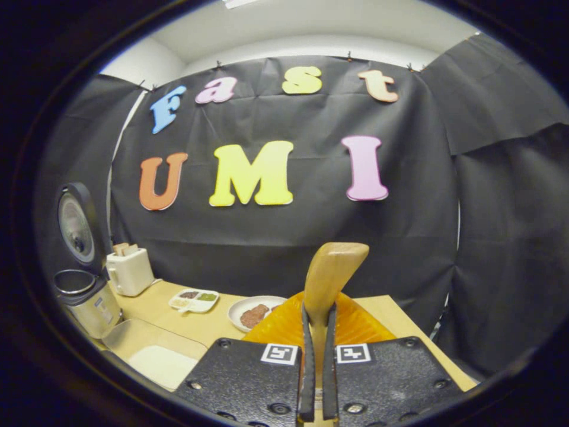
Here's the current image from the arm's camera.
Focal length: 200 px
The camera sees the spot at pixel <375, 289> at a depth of 63.9 centimetres.
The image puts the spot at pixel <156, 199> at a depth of 73.8 centimetres.
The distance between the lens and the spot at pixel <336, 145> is 67.4 centimetres.
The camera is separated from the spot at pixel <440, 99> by 51.2 centimetres.
